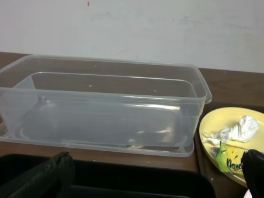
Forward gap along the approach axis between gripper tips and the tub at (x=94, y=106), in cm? 15.9 cm
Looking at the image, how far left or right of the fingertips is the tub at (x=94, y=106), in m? left 0.087 m
